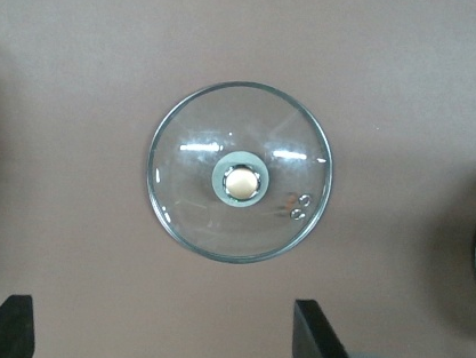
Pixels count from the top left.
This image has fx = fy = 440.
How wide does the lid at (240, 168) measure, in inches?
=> 9.4 in, roughly.
